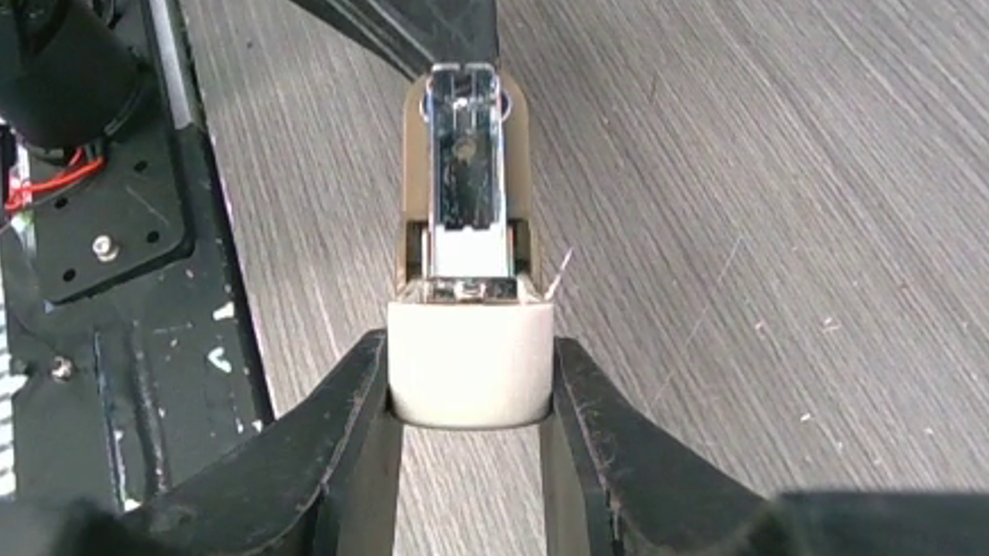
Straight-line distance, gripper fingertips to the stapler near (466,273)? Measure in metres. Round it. 0.02m
